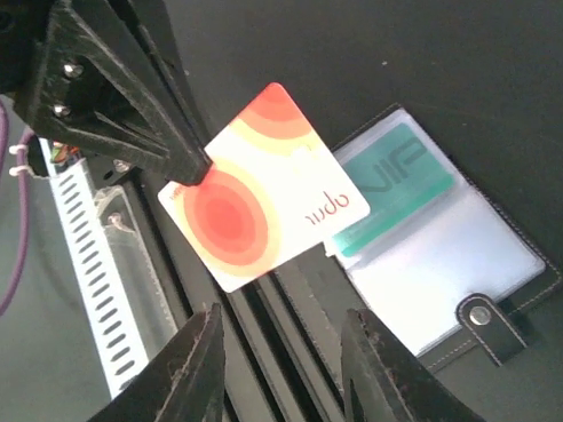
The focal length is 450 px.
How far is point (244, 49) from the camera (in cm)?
39.7
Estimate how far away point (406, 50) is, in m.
0.334
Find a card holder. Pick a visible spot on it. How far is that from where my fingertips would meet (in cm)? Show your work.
Where the fingertips would meet: at (283, 331), depth ≈ 9.6 cm
Card holder: at (436, 247), depth ≈ 27.1 cm
Ahead = object depth - fingertip depth = 27.1 - 9.6 = 17.5 cm
Right of the fingertips ≈ 9.8 cm
Down from the fingertips ≈ 1.1 cm
Distance = √(ahead² + right² + down²) = √(17.5² + 9.8² + 1.1²) = 20.1 cm
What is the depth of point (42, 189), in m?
0.437
